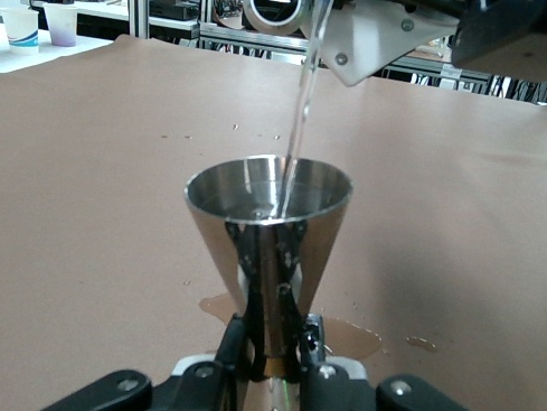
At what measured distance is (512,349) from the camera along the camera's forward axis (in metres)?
0.293

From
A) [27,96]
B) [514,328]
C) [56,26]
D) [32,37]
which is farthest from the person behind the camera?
[56,26]

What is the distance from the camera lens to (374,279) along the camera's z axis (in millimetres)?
350

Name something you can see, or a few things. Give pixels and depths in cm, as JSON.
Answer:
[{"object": "jigger", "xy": [269, 242], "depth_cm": 10.9}]

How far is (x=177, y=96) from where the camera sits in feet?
2.476

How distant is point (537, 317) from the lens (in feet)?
1.072

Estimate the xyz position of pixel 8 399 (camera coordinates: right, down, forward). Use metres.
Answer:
(-0.133, 0.098, 0.231)

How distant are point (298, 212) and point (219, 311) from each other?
179 millimetres

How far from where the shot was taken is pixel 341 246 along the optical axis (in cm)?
38.8

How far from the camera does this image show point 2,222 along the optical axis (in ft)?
1.205

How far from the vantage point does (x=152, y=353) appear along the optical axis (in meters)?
0.264

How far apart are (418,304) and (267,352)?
0.738ft

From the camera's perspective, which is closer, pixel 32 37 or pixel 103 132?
pixel 103 132

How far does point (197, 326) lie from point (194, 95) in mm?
567

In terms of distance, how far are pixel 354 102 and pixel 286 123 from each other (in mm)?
239

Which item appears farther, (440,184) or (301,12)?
(440,184)

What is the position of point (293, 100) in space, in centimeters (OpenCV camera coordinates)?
(4.0, -20.3, 82.9)

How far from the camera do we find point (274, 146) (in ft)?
1.966
